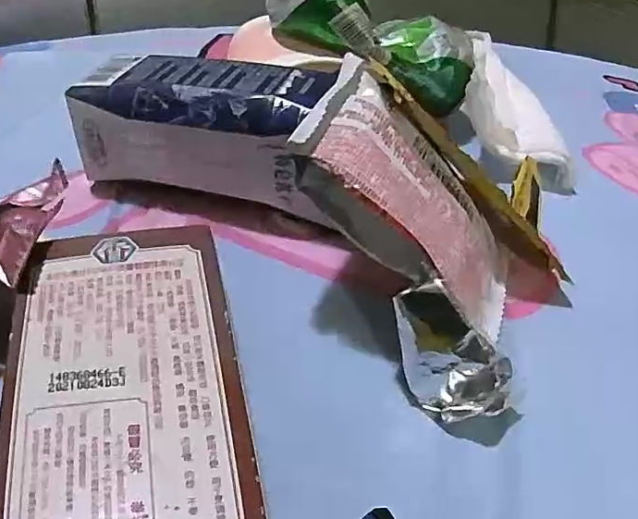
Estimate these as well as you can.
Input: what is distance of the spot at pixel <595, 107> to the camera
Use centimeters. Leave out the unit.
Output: 38.8
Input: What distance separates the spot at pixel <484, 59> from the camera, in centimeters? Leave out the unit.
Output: 28.5
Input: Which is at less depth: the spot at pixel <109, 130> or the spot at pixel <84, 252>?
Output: spot at pixel <84, 252>
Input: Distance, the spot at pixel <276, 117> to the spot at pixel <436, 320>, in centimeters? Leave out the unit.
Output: 8.7
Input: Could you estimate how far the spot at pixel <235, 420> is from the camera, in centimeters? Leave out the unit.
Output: 12.6
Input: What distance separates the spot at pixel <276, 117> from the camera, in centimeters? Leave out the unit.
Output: 19.3
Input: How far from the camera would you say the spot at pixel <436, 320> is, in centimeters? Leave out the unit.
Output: 15.9
